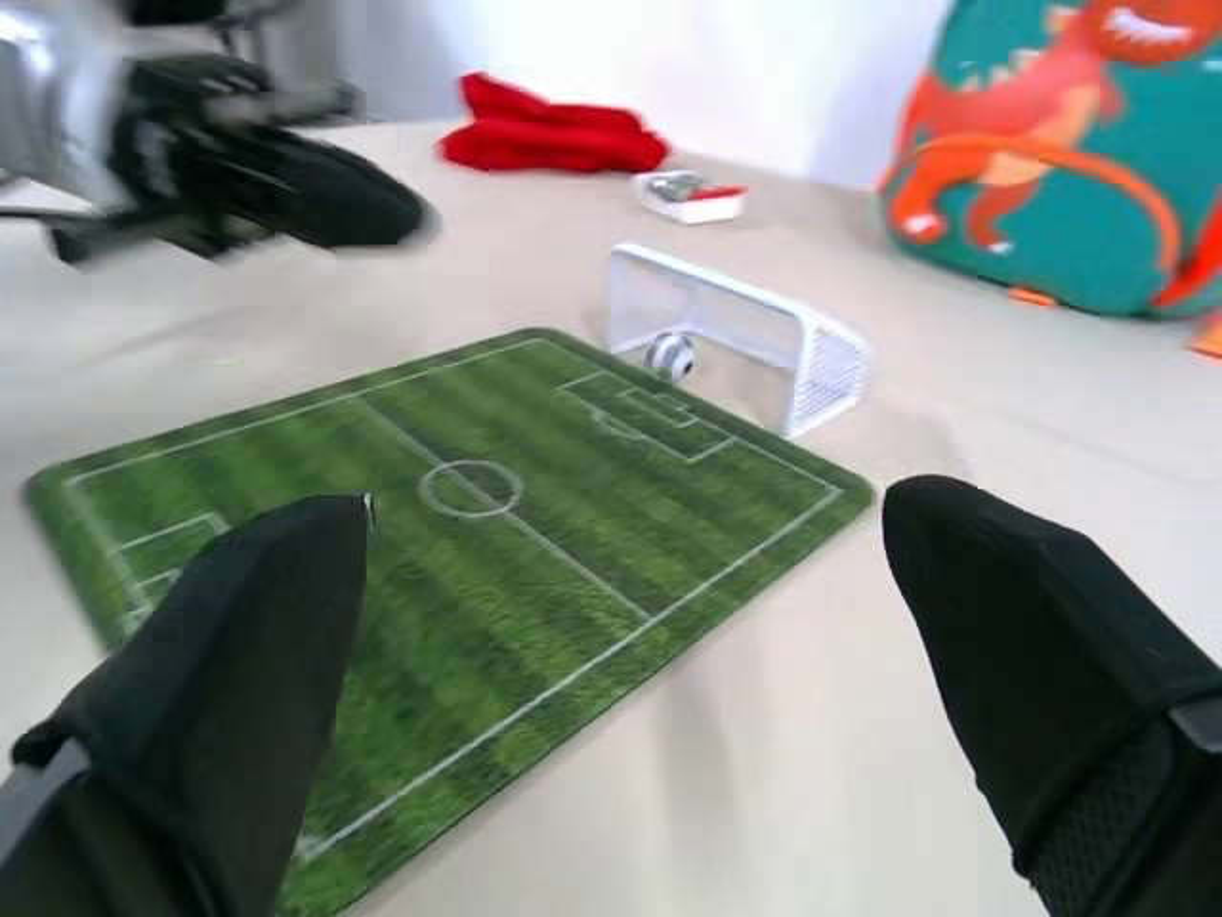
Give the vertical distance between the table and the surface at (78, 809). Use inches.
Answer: ~4.2 inches
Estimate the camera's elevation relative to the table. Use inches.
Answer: ~6.2 inches
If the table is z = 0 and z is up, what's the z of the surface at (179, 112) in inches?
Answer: ~4.6 inches
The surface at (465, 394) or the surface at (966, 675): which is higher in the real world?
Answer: the surface at (966, 675)
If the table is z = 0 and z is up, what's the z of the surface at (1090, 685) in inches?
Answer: ~4.3 inches
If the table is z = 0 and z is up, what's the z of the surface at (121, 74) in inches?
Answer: ~5.0 inches
